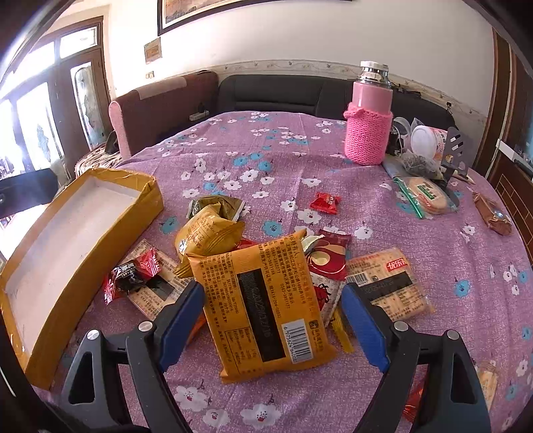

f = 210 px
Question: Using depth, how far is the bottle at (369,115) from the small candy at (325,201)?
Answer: about 17.8 cm

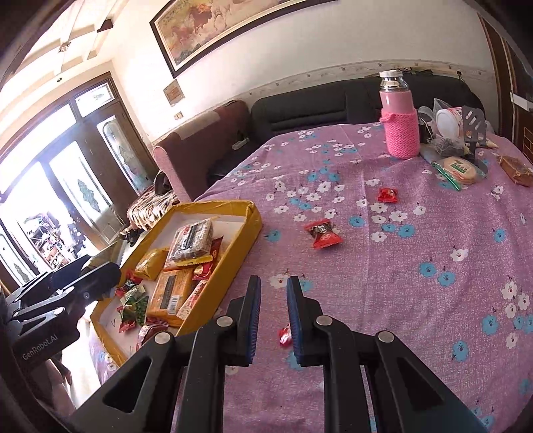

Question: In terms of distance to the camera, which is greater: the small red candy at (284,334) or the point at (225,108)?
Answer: the point at (225,108)

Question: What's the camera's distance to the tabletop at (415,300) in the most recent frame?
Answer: about 16.4 cm

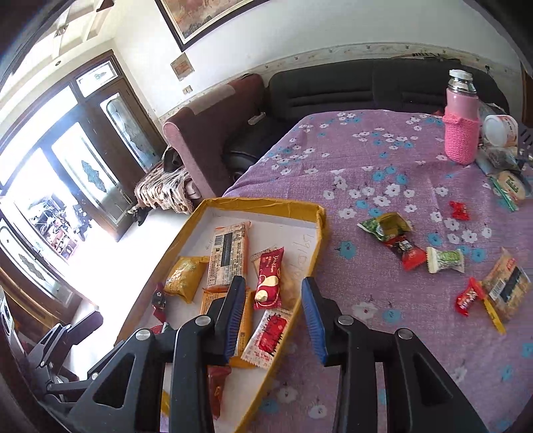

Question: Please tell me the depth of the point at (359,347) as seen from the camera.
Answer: about 6.2 cm

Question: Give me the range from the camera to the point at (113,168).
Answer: about 221.1 cm

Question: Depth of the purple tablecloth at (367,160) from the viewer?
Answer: about 36.6 cm

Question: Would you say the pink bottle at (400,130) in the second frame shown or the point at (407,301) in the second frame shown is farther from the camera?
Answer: the pink bottle at (400,130) in the second frame shown

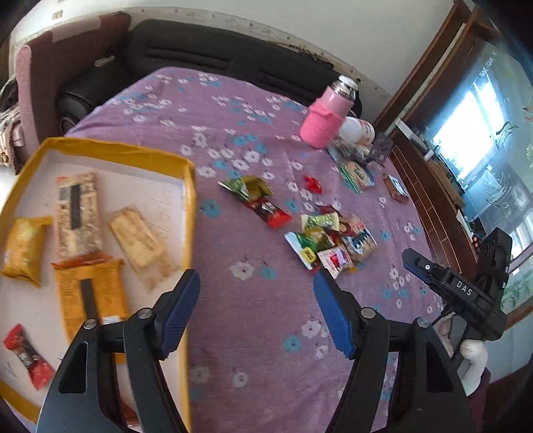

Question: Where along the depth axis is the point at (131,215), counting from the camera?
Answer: about 19.4 cm

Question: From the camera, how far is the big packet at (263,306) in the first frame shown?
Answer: about 11.5 cm

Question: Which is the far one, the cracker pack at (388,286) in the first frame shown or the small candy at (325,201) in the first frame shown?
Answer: the small candy

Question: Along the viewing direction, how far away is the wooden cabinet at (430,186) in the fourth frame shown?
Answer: about 83.8 cm

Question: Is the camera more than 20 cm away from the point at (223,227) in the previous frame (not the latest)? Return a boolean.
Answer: true

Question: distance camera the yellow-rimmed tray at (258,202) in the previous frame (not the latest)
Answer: about 32.0 cm

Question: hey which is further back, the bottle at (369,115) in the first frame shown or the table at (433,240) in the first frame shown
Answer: the bottle

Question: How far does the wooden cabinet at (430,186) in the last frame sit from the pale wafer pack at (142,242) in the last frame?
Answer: about 129.1 cm

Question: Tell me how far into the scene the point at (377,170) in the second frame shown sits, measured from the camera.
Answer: about 34.4 cm

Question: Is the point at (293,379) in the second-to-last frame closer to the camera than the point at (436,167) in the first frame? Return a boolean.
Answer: true

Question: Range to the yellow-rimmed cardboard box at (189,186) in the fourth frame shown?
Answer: about 21.3 cm

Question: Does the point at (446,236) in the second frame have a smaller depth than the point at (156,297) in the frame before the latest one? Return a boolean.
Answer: true

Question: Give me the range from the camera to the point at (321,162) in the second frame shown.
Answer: about 45.3 cm

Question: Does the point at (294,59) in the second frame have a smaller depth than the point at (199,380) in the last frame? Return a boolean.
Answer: false

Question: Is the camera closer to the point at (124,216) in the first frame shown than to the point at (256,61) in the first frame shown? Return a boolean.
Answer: true

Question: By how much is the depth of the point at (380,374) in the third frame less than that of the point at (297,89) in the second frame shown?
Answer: 129.5 cm

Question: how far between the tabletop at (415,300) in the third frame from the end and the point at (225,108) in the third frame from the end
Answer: about 186.4 cm

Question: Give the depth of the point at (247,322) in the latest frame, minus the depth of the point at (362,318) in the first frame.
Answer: 11.4 cm

